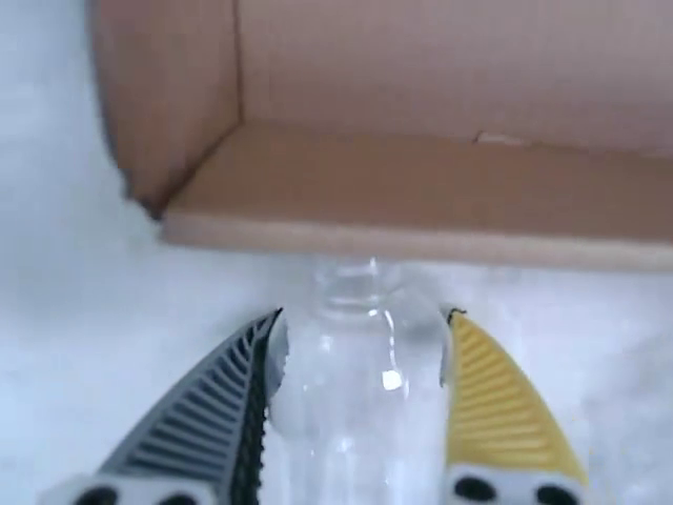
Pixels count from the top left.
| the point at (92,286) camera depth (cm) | 12.1 |
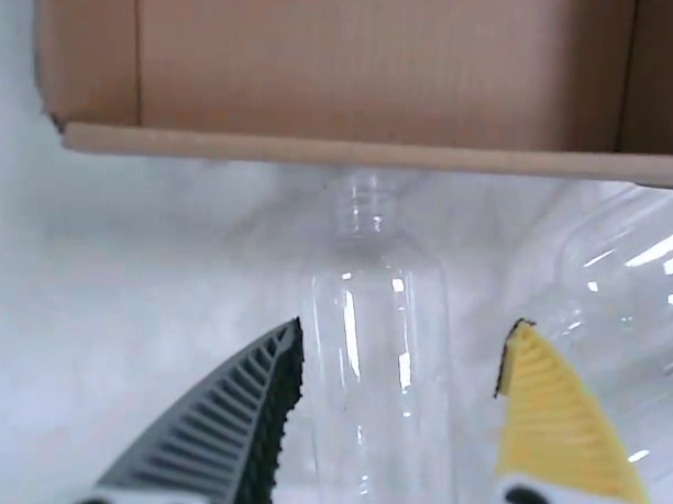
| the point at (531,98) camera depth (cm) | 15.8 |
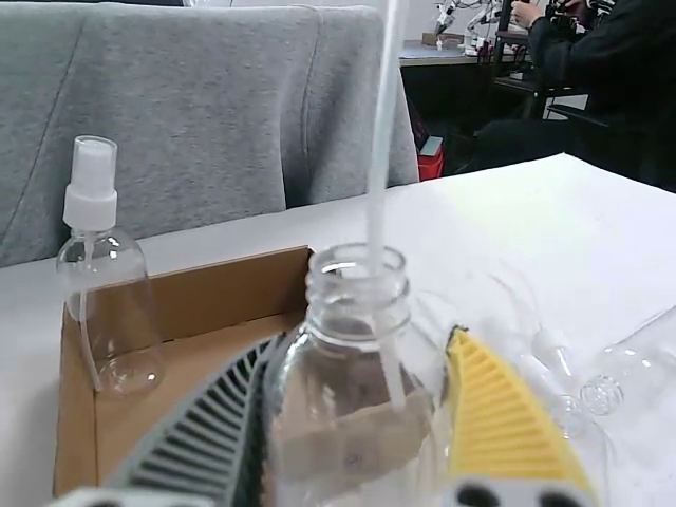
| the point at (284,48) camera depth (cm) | 43.1 |
